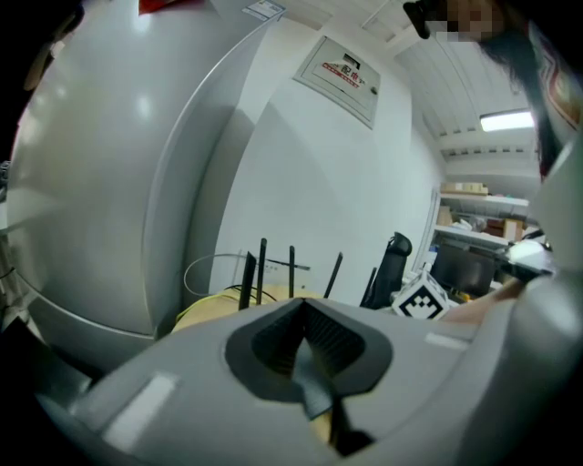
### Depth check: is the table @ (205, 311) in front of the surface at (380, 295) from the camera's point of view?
yes

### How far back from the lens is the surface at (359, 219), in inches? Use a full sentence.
Relative to the camera, the surface at (359, 219) sits at a depth of 25.2in.

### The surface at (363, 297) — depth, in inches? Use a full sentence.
In this image, the depth of the surface at (363, 297) is roughly 12.0in.

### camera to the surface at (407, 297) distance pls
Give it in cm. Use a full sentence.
From where the picture was taken, the surface at (407, 297) is about 15.5cm away.

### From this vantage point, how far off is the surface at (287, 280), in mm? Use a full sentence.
Seen from the camera, the surface at (287, 280) lies at a depth of 543mm.

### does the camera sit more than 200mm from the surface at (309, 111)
yes

